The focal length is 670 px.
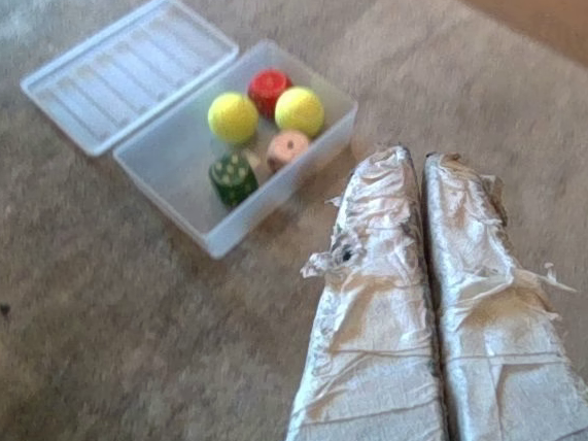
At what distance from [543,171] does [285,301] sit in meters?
0.39

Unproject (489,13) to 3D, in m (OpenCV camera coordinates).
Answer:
(0.314, -0.330, 1.035)

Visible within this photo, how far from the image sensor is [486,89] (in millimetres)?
950

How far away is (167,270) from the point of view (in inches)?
33.16

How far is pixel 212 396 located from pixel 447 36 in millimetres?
634

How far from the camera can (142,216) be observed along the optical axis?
884 millimetres

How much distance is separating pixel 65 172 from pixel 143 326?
0.856 feet

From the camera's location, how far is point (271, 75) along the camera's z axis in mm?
926

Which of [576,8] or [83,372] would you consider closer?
[83,372]

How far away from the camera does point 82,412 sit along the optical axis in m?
0.76

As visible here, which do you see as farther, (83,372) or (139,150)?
(139,150)

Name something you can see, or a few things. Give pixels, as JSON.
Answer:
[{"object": "clear box", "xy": [183, 195]}]

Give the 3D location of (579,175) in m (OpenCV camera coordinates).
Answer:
(0.386, -0.060, 0.864)

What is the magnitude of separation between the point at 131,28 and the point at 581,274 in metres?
0.76

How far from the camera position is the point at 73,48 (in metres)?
1.04

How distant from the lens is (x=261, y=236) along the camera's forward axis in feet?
2.81

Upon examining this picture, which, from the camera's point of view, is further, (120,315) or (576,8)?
(576,8)

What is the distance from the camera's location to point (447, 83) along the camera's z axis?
0.96 m
